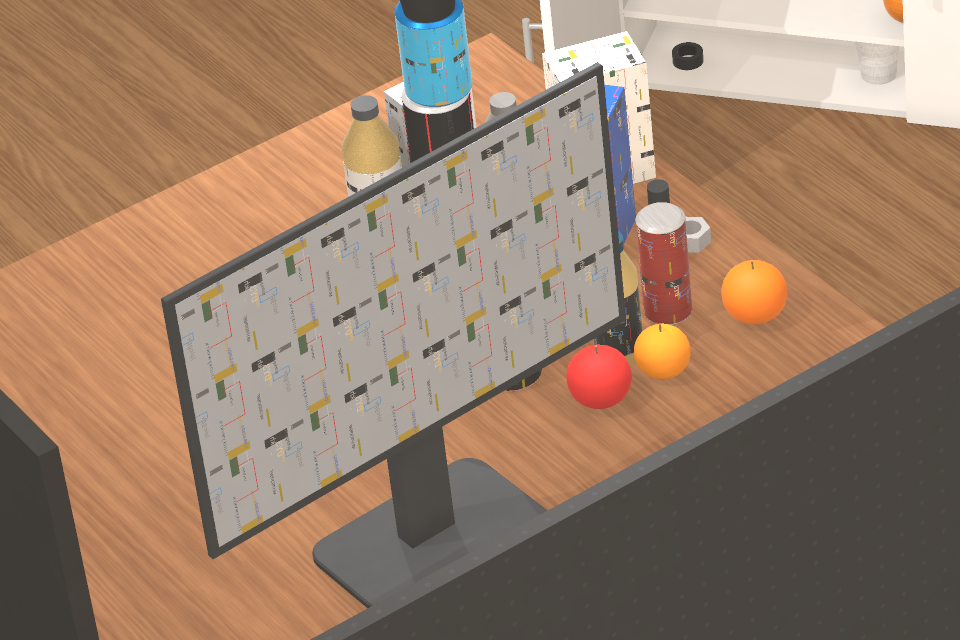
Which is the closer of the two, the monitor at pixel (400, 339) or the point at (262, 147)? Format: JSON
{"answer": "monitor at pixel (400, 339)"}
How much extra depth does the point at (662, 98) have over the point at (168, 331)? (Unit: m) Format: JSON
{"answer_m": 2.44}
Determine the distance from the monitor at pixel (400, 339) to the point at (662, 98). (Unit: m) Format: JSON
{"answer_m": 2.29}
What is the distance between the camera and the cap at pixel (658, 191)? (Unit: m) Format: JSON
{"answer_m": 4.50}
